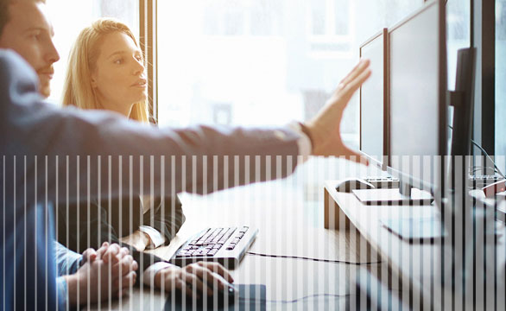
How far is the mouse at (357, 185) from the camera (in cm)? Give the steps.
Endpoints: (335, 189), (370, 183)
Real size ≈ 11.2 cm
Size in the image = √((370 − 335)² + (189 − 183)²) = 36 px
Focal length ≈ 440 px
Distance from the camera = focal length × real size ÷ size in the image = 440 × 11.2 ÷ 36 = 136.9 cm
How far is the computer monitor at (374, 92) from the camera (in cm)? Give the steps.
Endpoints: (374, 35), (373, 155)
Real size ≈ 32.7 cm
Size in the image = √((374 − 373)² + (155 − 35)²) = 120 px
Distance from the camera = focal length × real size ÷ size in the image = 440 × 32.7 ÷ 120 = 119.9 cm
